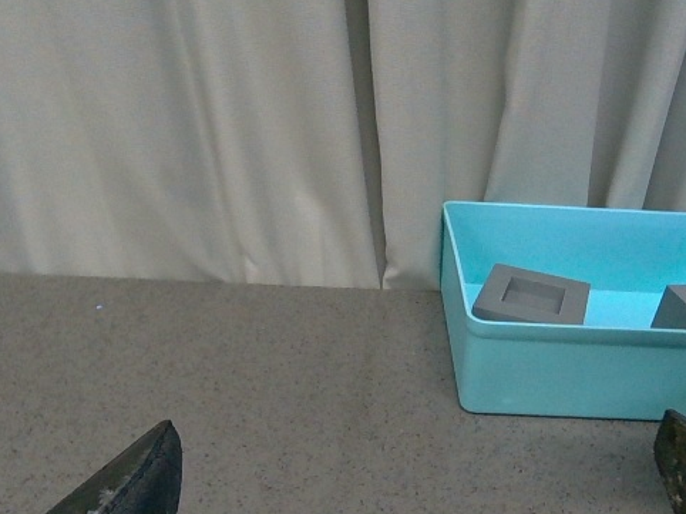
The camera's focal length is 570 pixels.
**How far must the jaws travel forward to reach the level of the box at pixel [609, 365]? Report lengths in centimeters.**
29.3 centimeters

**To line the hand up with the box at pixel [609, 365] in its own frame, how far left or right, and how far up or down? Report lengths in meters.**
0.189 meters to the right and 0.180 meters down

